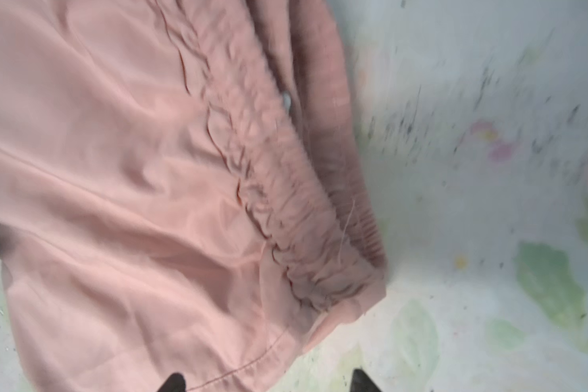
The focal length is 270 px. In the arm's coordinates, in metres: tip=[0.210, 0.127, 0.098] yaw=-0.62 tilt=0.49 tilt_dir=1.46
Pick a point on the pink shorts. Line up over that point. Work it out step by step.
Pink shorts: at (144, 189)
Spot straight below the gripper: (282, 331)
Gap right in the picture ≈ -0.081 m
Gap up in the picture ≈ 0.071 m
Picture right, in the arm's axes = (cos(yaw), sin(yaw)) = (cos(-0.62), sin(-0.62)) = (0.814, -0.581)
Picture up, in the arm's axes = (-sin(yaw), cos(yaw)) = (0.581, 0.814)
Move = gap right * picture right + gap up * picture up = -0.081 * (0.814, -0.581) + 0.071 * (0.581, 0.814) = (-0.025, 0.105) m
Target = tip + move = (0.210, 0.127) + (-0.025, 0.105) = (0.185, 0.232) m
Distance to move = sqrt((-0.025)^2 + 0.105^2) = 0.108 m
Lined up before moving (within 0.02 m)? 0.108 >= 0.02, so no
